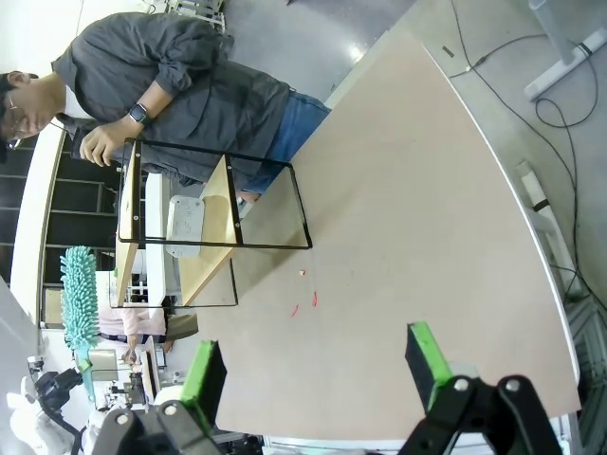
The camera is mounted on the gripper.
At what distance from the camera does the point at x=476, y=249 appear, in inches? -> Approx. 15.1 inches
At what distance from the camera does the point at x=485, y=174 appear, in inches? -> Approx. 14.8 inches
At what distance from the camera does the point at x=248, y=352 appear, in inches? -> Approx. 35.1 inches
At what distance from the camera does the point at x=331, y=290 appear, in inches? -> Approx. 24.1 inches
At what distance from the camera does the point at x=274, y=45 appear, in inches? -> Approx. 104.6 inches
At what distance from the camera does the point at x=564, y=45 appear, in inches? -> Approx. 29.1 inches
